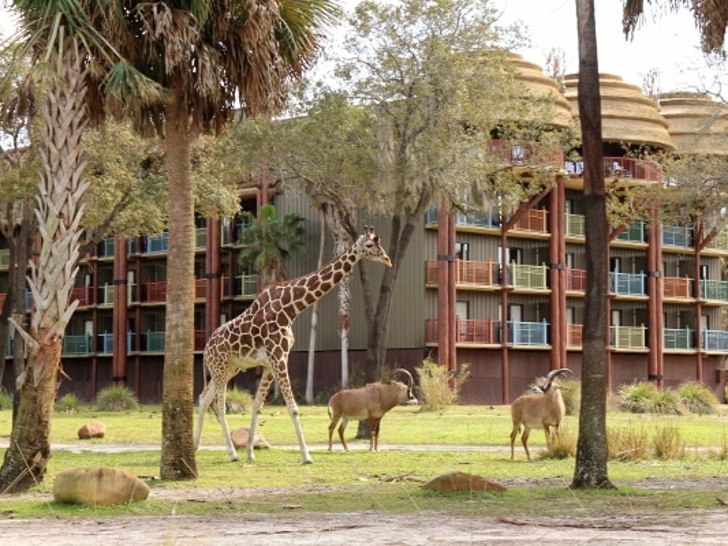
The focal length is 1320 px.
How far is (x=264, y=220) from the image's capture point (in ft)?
188

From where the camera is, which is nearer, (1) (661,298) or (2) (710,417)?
(2) (710,417)

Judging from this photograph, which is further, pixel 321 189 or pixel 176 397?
pixel 321 189

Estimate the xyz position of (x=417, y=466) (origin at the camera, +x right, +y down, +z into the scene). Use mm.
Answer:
(797, 2893, 19685)

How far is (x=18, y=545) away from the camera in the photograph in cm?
1122

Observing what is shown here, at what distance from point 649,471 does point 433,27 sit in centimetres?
1584

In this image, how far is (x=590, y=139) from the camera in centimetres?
1519

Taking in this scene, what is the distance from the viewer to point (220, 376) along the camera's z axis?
21993mm

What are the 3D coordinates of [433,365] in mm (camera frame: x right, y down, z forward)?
(2557, 3384, 48272)

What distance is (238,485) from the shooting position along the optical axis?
55.5 ft

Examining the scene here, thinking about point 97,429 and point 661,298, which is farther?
point 661,298

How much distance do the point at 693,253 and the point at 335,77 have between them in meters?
37.3

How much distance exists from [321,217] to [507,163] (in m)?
21.4

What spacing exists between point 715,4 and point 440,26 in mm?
14040

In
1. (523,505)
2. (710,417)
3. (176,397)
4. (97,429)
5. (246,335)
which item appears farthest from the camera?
(710,417)

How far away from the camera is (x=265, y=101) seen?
1857 cm

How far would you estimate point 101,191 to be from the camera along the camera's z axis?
106ft

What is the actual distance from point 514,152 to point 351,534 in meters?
27.3

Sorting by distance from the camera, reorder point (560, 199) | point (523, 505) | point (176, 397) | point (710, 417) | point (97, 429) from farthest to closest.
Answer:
point (560, 199)
point (710, 417)
point (97, 429)
point (176, 397)
point (523, 505)

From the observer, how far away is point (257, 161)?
33166 millimetres

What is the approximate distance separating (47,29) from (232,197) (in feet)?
63.0

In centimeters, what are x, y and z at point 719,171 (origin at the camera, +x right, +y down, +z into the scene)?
(1195, -342, 4421)

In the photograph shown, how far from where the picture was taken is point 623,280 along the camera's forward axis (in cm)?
6096
